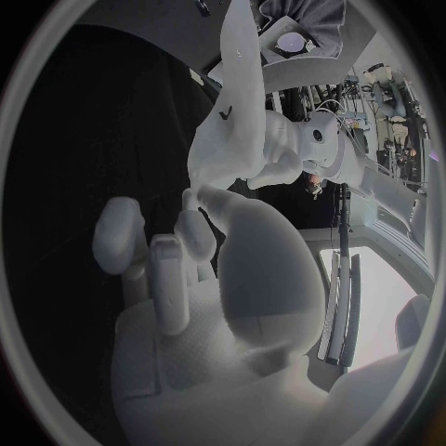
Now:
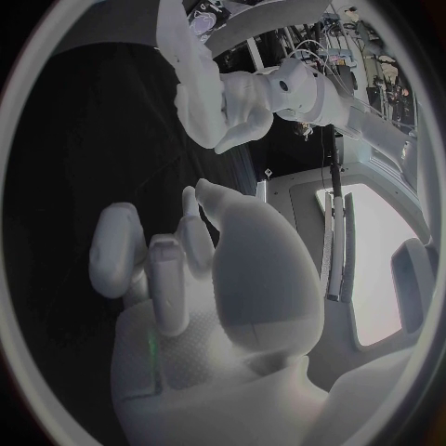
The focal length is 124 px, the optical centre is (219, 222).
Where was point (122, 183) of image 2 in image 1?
[134, 188]
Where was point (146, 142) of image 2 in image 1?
[166, 159]
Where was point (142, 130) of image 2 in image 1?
[165, 147]
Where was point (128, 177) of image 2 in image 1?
[142, 185]
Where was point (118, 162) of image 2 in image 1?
[135, 166]
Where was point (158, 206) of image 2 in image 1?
[164, 226]
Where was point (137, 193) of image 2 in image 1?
[146, 204]
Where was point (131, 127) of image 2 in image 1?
[155, 140]
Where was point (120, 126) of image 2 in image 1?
[145, 134]
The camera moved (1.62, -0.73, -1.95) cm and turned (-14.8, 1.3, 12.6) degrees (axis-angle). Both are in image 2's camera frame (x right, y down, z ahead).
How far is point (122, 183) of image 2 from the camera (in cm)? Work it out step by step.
Match in image 1: (134, 188)
Lens distortion: too large to triangulate
Depth ≈ 40.2 cm
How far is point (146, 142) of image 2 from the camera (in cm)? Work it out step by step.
Match in image 1: (166, 159)
Lens distortion: too large to triangulate
Depth ≈ 50.3 cm
